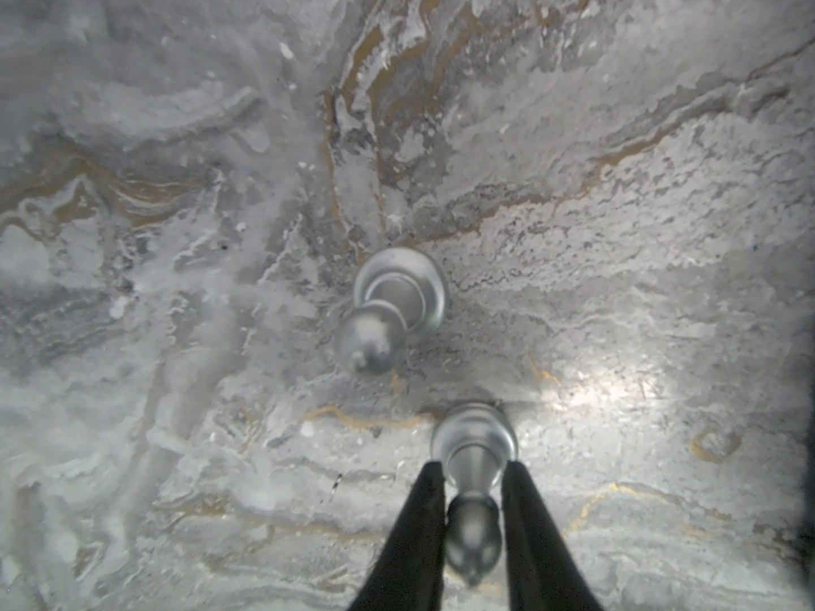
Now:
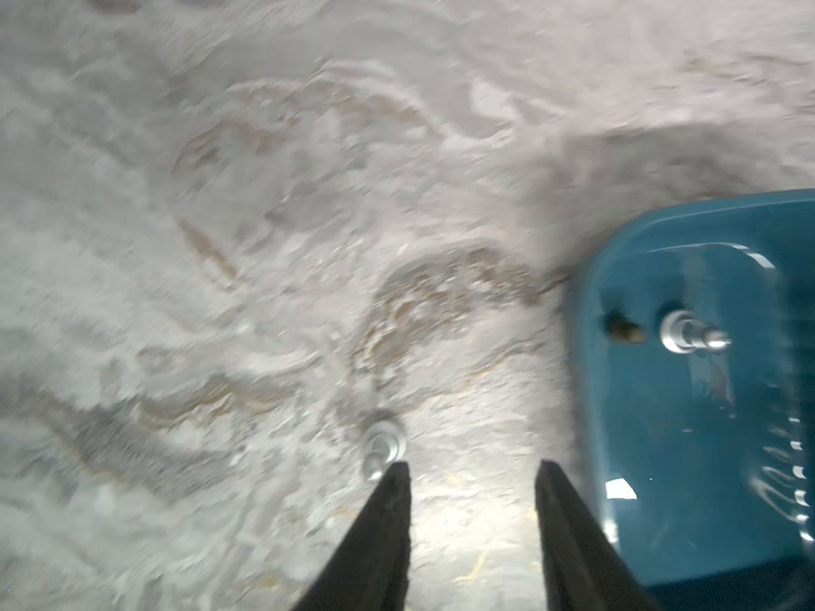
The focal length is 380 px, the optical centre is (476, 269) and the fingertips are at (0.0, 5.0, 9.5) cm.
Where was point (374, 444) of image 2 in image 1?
[374, 292]
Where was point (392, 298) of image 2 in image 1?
out of view
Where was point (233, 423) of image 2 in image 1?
[101, 237]
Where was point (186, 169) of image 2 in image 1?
out of view
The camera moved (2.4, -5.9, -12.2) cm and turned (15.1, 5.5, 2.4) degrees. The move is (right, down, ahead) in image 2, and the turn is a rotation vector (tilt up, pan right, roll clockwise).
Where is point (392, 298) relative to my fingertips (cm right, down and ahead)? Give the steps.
In image 1: out of view, so can't triangulate
Depth ≈ 22.3 cm
Right of the camera = (x - centre x) · depth / focal length = (392 - 476) · 22.3 / 380 = -4.9 cm
Down from the camera = (y - centre y) · depth / focal length = (298 - 269) · 22.3 / 380 = 1.7 cm
Offset = (right, down, depth) - fingertips = (-4.9, 1.7, 22.3) - (0.0, 5.0, 9.5) = (-4.9, -3.3, 12.8) cm
Is that point where the fingertips would close? no
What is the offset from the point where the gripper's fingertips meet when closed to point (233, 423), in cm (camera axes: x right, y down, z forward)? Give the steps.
In image 1: (101, 237)
Lens distortion: small
With the camera's turn undone = (101, 237) rotated by (-15.1, -5.5, -2.4) degrees = (14, 359)
Disparity in x = 14 - 233 = -219 px
Pixels from centre = 14 - 476 = -462 px
Depth = (focal length · move right - pixels from centre · move ahead) / disparity = (380 · 2.4 - (-462) · (-12.2)) / (-219) = (912 - 5636.4) / (-219) = -4724.4 / (-219) = 21.6 cm
Right of the camera ≈ -13.8 cm
Down from the camera ≈ 8.2 cm
Offset = (right, down, depth) - fingertips = (-13.8, 8.2, 21.6) - (0.0, 5.0, 9.5) = (-13.8, 3.2, 12.1) cm
Is that point where the fingertips would close? no
